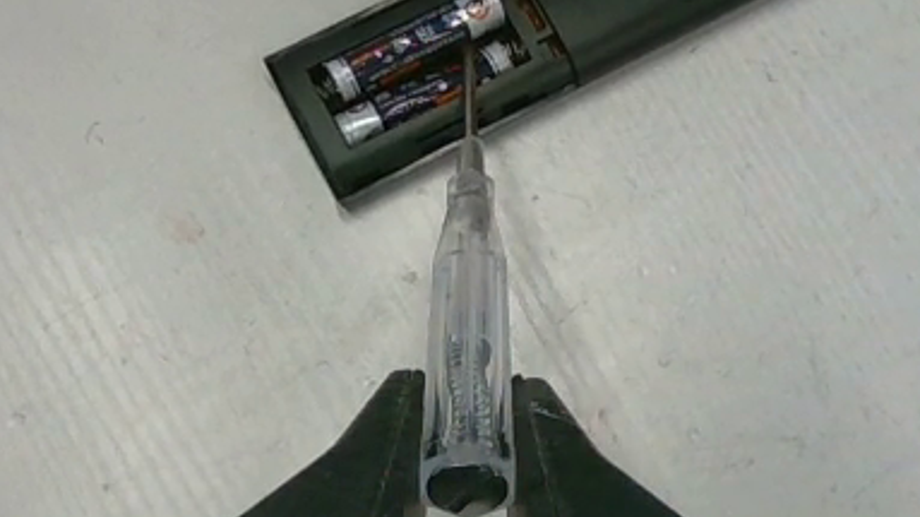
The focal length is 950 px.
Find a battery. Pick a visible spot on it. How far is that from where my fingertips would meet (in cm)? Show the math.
Where the fingertips would meet: at (466, 400), depth ≈ 14.9 cm
Battery: at (397, 56), depth ≈ 21.6 cm
Forward = object depth - fingertip depth = 21.6 - 14.9 = 6.7 cm
Right of the fingertips ≈ -1.7 cm
Down from the fingertips ≈ -7.0 cm
Straight-line distance = sqrt(forward^2 + right^2 + down^2) = sqrt(6.7^2 + (-1.7)^2 + (-7.0)^2) = 9.8 cm
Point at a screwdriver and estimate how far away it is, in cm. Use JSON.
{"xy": [467, 434], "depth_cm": 12.2}
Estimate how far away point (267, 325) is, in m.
0.211
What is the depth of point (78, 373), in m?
0.207
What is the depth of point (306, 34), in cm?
22.7
